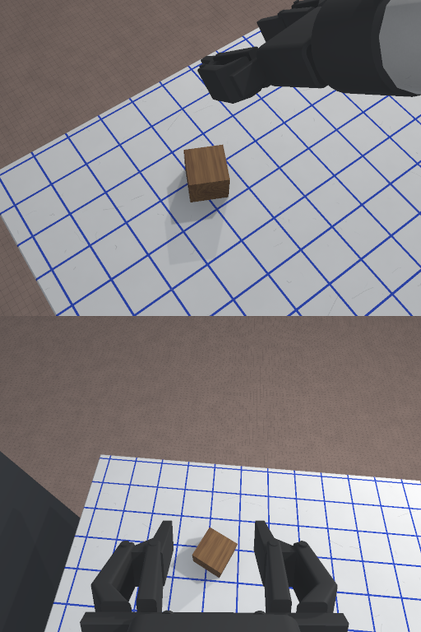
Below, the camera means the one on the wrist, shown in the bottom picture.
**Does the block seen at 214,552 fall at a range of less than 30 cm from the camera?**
no

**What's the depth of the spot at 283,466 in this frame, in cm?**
130.9 cm

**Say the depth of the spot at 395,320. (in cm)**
186.4 cm

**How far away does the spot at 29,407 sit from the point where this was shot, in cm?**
144.1 cm

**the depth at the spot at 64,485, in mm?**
1237 mm

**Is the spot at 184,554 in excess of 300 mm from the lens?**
yes

